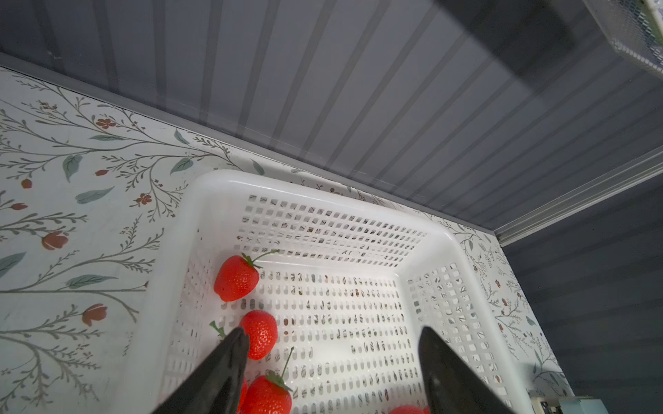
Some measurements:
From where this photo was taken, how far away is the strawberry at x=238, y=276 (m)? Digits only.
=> 0.234
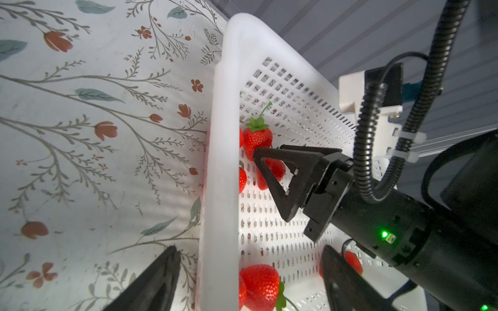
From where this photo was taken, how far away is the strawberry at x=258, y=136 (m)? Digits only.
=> 0.207
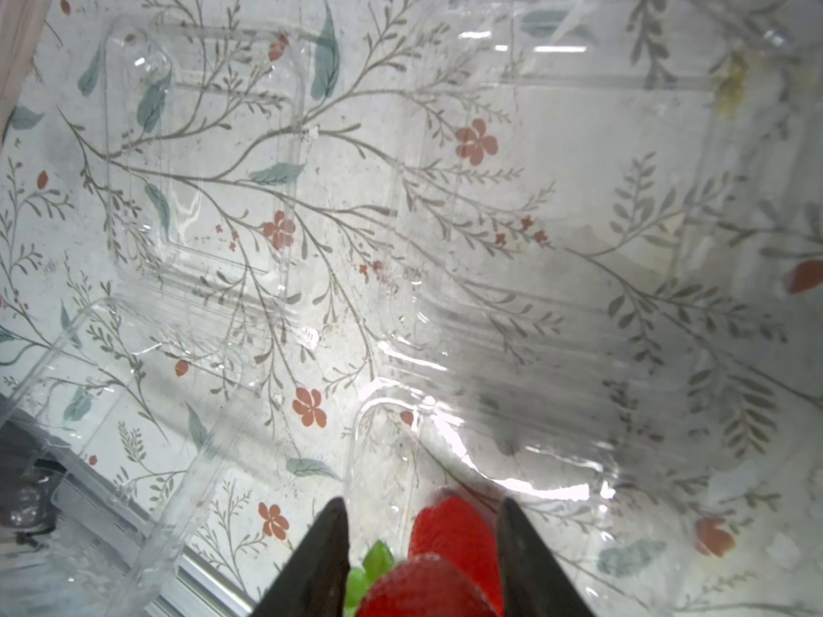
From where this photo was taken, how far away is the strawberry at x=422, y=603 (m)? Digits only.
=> 0.072
